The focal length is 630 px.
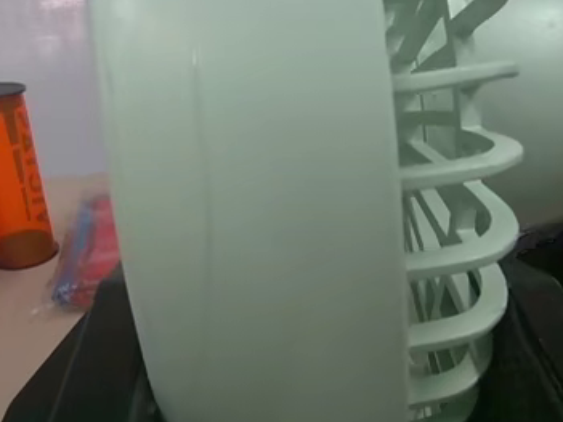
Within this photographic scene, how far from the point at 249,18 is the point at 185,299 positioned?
27 mm

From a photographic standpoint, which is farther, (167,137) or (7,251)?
(7,251)

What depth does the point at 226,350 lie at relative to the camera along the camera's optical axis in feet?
0.193

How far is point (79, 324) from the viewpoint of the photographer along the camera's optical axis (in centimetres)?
7.3

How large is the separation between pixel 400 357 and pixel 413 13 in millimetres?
38

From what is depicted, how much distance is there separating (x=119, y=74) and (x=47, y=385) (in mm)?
33

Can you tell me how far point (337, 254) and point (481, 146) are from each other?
27mm

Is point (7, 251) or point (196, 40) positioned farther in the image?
point (7, 251)

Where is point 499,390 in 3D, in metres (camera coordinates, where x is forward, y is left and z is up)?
(0.071, -0.025, -0.020)

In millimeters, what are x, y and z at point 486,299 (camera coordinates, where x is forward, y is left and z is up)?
(69, -23, -10)

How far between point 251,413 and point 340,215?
2.1 centimetres

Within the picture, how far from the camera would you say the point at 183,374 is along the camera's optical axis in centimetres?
6.0

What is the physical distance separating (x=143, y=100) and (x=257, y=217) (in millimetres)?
15

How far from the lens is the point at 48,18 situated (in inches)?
25.77

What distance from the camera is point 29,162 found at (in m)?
0.453

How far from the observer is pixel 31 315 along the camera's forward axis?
406mm

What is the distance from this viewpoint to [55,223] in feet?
1.707

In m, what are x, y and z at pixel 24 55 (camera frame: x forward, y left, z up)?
(0.666, 0.271, 0.164)

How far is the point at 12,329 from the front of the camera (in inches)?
15.42

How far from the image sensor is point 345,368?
0.194ft
